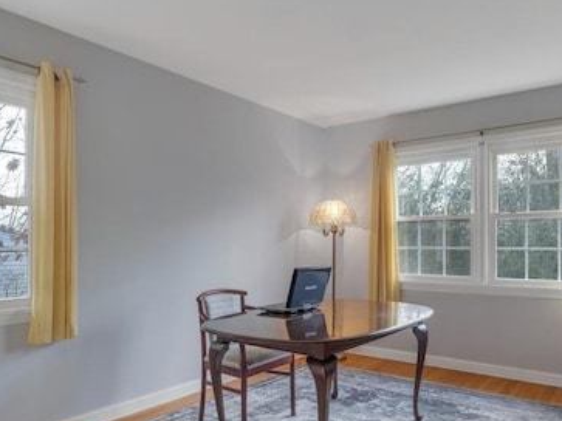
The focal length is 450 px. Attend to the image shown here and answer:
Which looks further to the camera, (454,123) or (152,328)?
(454,123)

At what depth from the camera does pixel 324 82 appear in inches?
142

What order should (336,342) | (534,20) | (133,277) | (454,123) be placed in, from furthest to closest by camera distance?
(454,123), (133,277), (534,20), (336,342)

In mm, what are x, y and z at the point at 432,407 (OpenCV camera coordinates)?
(1038, 1347, 2835)

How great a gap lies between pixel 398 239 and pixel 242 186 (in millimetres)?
1610

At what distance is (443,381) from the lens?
134 inches

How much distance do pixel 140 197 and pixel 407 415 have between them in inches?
92.0

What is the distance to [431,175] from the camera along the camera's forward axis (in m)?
4.18

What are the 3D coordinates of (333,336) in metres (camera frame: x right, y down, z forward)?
(0.25, 0.58, 1.99)

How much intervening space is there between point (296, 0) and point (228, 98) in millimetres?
1588

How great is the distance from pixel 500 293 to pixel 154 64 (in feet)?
10.7

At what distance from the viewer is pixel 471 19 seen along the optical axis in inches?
98.5

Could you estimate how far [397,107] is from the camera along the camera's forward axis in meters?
4.18

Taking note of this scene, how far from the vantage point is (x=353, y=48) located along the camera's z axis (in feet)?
9.76

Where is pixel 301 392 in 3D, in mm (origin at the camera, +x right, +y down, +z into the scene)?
(159, 1365, 3231)

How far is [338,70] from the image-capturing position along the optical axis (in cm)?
335

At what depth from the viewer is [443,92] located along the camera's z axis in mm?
3704

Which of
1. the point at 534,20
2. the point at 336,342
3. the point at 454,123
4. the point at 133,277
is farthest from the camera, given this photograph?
the point at 454,123

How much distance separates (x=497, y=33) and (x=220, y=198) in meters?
2.35

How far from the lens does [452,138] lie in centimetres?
395

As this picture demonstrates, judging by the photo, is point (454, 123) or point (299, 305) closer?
point (299, 305)

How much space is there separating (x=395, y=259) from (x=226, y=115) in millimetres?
2009

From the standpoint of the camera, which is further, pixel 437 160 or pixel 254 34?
pixel 437 160
